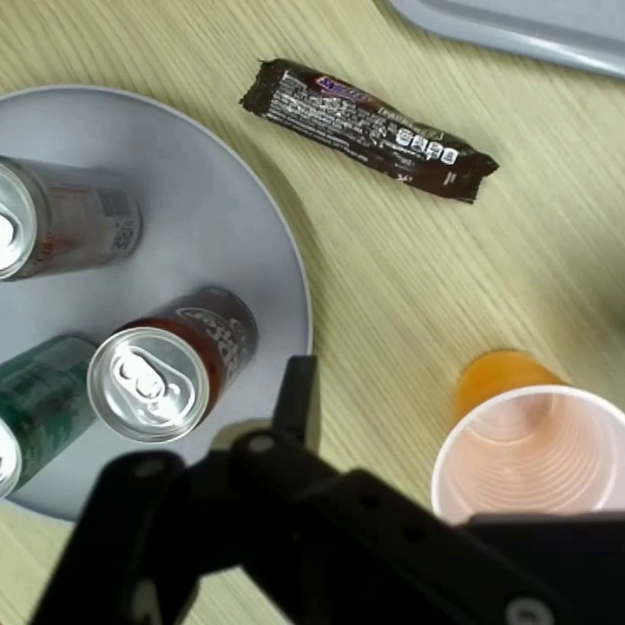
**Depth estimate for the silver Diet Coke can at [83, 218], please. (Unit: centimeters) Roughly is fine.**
Roughly 30 centimeters.

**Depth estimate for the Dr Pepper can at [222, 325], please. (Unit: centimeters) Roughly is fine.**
Roughly 32 centimeters.

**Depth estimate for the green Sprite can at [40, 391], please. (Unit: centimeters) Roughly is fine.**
Roughly 31 centimeters.

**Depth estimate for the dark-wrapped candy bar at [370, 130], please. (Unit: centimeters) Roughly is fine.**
Roughly 33 centimeters.

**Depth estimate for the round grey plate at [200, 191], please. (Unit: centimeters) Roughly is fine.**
Roughly 36 centimeters.

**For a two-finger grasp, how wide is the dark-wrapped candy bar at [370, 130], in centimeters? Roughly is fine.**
It's about 3 centimeters across.

